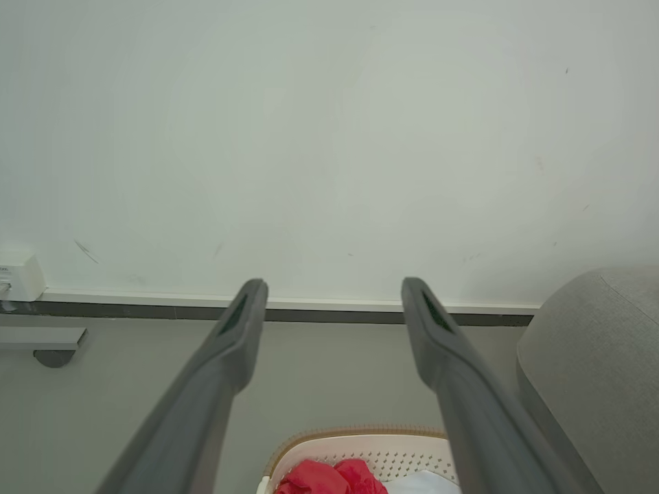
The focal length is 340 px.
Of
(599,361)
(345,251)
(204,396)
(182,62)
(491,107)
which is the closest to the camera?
(204,396)

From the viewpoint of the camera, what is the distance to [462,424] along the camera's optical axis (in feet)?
0.215

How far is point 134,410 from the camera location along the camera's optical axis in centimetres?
57.3

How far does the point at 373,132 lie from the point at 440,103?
0.126m

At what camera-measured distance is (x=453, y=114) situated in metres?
0.613

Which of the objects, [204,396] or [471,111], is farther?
[471,111]

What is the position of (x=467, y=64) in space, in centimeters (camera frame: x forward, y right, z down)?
(57.2, 23.4, -31.0)

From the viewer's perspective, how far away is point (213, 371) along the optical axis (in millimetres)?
72

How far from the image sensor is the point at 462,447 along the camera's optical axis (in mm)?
65

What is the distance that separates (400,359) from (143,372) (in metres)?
0.544

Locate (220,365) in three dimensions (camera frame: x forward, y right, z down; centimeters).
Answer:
(7.4, -2.5, 2.7)

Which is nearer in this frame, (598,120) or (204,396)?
(204,396)

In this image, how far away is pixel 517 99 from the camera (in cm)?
60.8

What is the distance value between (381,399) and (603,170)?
665mm

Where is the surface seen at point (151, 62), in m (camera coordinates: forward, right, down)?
(0.525, -0.280, -0.291)

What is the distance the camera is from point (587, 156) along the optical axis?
677mm

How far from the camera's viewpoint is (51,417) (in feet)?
1.773

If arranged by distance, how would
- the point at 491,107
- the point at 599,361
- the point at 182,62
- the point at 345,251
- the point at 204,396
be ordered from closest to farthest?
the point at 204,396
the point at 599,361
the point at 182,62
the point at 491,107
the point at 345,251

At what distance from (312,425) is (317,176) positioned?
46.3 centimetres

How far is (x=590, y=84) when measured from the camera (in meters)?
0.607

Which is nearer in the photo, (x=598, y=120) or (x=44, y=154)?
(x=44, y=154)

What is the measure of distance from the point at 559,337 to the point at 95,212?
0.870m

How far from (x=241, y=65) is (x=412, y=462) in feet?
2.181
